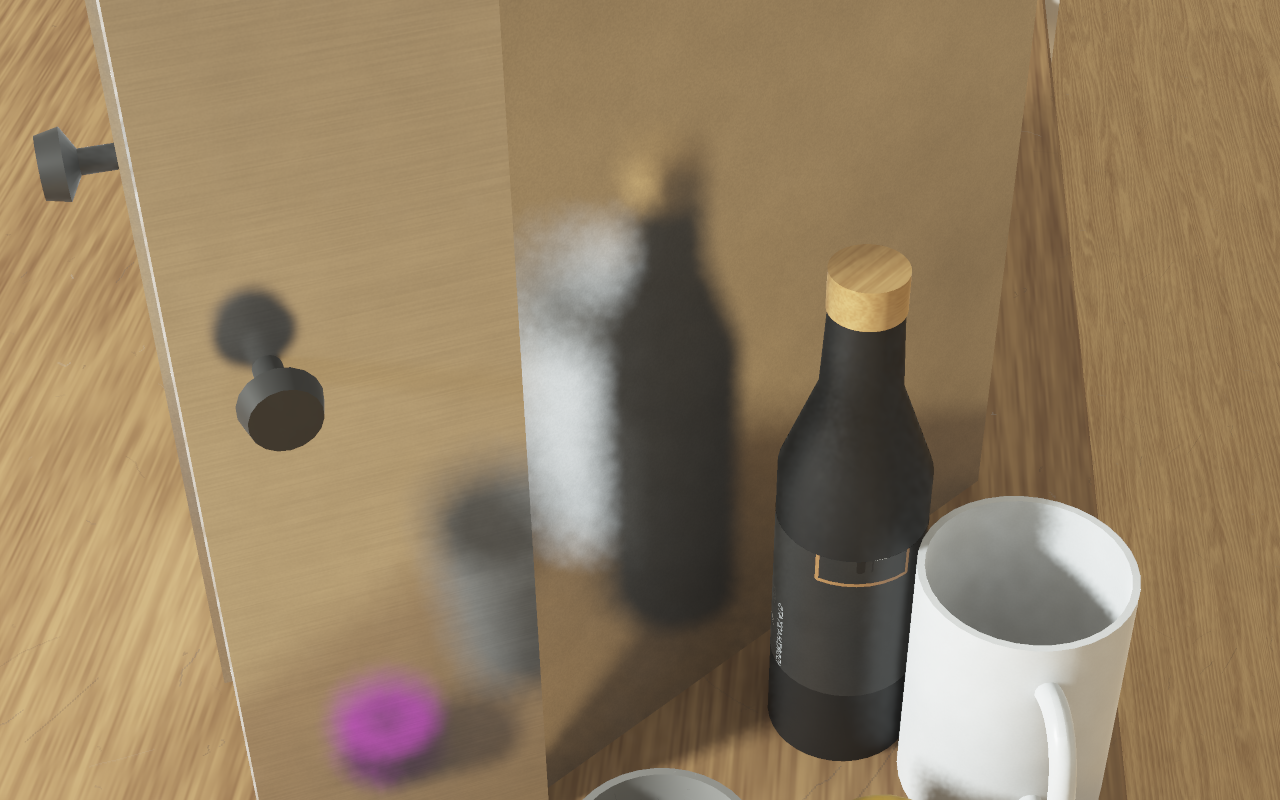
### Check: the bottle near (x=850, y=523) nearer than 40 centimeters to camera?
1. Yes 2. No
2

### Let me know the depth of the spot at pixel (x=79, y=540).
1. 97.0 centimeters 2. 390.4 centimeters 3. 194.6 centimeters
1

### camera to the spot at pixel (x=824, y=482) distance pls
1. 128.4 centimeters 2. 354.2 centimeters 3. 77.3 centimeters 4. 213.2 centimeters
3

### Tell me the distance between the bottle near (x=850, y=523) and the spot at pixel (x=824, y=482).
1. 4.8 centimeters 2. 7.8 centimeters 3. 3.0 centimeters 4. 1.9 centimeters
4

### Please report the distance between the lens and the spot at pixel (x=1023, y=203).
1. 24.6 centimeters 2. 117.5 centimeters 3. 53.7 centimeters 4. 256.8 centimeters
2

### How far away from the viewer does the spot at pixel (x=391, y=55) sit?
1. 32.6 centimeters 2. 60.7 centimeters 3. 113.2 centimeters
2

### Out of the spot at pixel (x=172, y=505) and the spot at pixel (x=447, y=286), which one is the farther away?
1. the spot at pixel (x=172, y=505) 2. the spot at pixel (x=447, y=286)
1

